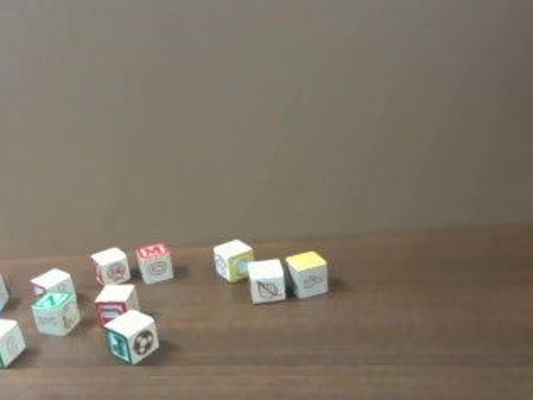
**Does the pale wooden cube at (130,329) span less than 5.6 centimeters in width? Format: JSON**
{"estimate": true}

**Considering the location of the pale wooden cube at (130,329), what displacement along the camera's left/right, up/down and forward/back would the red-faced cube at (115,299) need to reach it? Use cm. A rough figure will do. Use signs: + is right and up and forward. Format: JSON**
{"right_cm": 2, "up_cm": -2, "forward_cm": -5}

